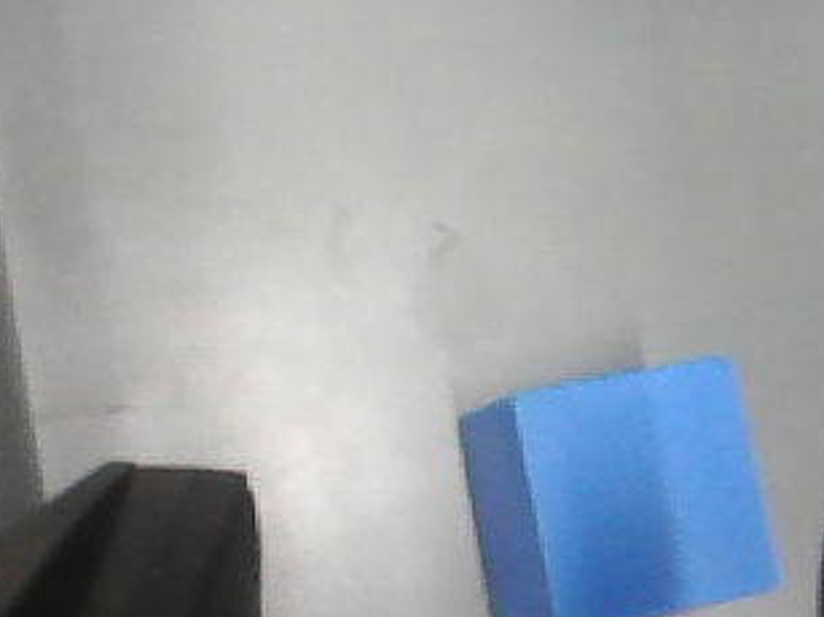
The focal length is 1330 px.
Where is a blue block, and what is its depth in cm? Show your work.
Pixel: (618, 497)
Endpoints: (478, 530), (756, 471)
Apparent span = sqrt((756 - 478)^2 + (530 - 471)^2) = 284 px
Actual span ≈ 4.4 cm
Depth = focal length * actual span / apparent span = 1330 * 4.4 / 284 = 20.6 cm
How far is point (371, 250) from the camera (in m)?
0.218
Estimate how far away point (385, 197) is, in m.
0.220
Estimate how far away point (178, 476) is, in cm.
11.3
